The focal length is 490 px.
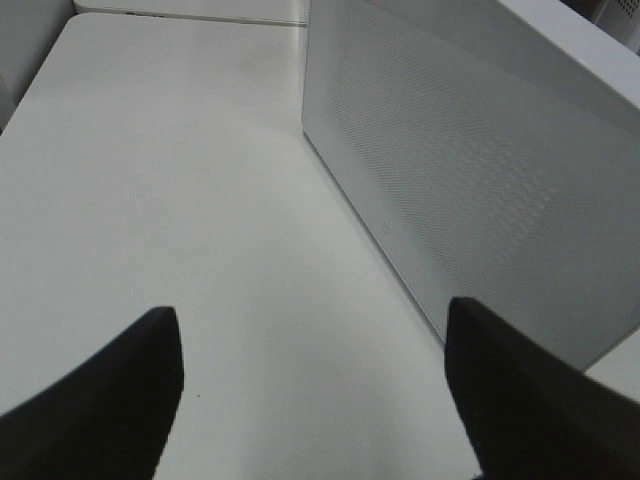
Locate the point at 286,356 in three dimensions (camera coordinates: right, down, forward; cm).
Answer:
(-2.5, 10.9, 38.8)

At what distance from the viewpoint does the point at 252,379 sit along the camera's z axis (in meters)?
0.375

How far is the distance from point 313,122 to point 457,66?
254 mm

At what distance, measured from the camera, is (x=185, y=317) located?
0.404 m

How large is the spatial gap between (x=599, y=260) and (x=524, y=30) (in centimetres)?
11.2

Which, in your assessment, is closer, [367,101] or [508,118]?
[508,118]

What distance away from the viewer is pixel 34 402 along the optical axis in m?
0.079

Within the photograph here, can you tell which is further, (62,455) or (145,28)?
(145,28)

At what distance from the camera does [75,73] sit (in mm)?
607

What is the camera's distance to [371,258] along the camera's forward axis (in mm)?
456

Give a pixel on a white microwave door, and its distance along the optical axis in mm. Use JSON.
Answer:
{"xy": [479, 170], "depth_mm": 291}

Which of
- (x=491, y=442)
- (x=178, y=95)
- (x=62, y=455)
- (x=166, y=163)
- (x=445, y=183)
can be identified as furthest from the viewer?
(x=178, y=95)

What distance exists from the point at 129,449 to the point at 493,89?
23.9cm

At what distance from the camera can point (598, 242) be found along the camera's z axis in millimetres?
228

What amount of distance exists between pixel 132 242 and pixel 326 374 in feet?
0.694

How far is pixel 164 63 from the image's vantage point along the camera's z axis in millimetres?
634

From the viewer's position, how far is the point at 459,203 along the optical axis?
318mm

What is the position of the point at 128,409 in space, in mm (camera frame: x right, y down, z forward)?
(-34, 35, 90)
